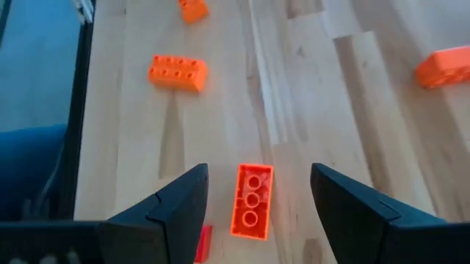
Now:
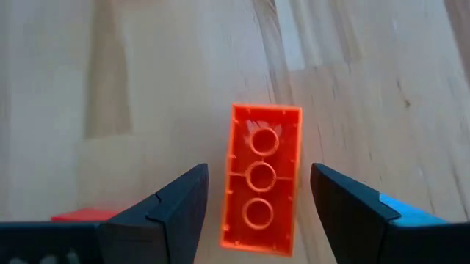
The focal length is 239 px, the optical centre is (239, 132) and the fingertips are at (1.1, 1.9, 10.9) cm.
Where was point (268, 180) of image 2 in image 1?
[255, 202]
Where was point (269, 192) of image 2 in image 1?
[256, 208]
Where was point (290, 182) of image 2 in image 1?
[266, 203]
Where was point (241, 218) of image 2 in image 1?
[241, 221]
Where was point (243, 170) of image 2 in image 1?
[243, 196]
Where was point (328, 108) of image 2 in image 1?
[290, 165]
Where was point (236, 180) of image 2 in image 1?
[239, 201]
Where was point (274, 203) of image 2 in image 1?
[258, 213]
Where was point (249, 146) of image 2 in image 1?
[247, 184]
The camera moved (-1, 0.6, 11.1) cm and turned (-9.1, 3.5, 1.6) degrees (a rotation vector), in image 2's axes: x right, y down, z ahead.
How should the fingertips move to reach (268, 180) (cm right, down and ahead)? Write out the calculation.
In image 1: (255, 202)
Lens distortion: small
Without the rotation = (255, 202) rotated by (9.1, -3.5, -1.6) degrees = (241, 162)
Shift in x = 241 − 268 = -27 px
Pixels from centre = 241 − 239 = 2 px
Depth = (focal length × move right − pixels from centre × move ahead) / shift = (239 × (-1) − 2 × 11.1) / (-27) = (-239 − 22.2) / (-27) = -261.2 / (-27) = 9.7 cm
Right of the camera = (x − centre x) × depth / focal length = (268 − 239) × 9.7 / 239 = 1.2 cm
Down from the camera = (y − centre y) × depth / focal length = (180 − 132) × 9.7 / 239 = 1.9 cm
Offset = (right, down, depth) − fingertips = (1.2, 1.9, 9.7) − (1.1, 1.9, 10.9) = (0.1, 0.0, -1.2) cm
Between the fingers? yes
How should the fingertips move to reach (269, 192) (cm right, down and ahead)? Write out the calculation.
In image 1: (256, 208)
Lens distortion: small
Without the rotation = (256, 208) rotated by (9.1, -3.5, -1.6) degrees = (243, 167)
Shift in x = 243 − 269 = -26 px
Pixels from centre = 243 − 239 = 4 px
Depth = (focal length × move right − pixels from centre × move ahead) / shift = (239 × (-1) − 4 × 11.1) / (-26) = (-239 − 44.4) / (-26) = -283.4 / (-26) = 10.9 cm
Right of the camera = (x − centre x) × depth / focal length = (269 − 239) × 10.9 / 239 = 1.4 cm
Down from the camera = (y − centre y) × depth / focal length = (192 − 132) × 10.9 / 239 = 2.7 cm
Offset = (right, down, depth) − fingertips = (1.4, 2.7, 10.9) − (1.1, 1.9, 10.9) = (0.3, 0.8, 0.0) cm
Between the fingers? yes
